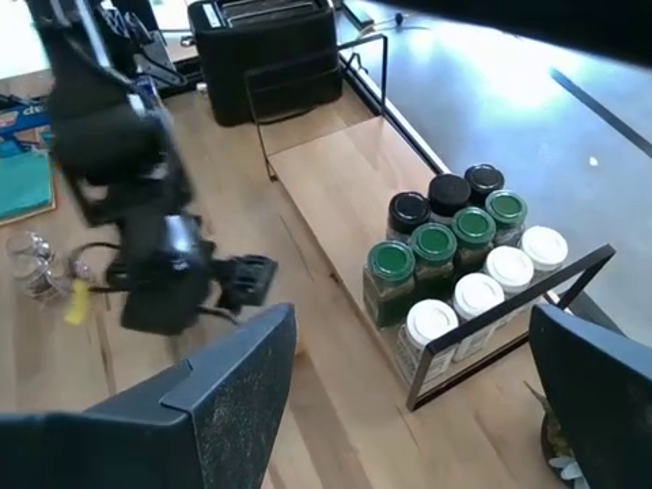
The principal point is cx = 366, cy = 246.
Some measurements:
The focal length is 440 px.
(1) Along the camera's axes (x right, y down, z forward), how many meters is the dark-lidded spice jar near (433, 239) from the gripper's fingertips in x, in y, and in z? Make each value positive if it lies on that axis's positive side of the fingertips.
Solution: (0.048, -0.026, 0.318)
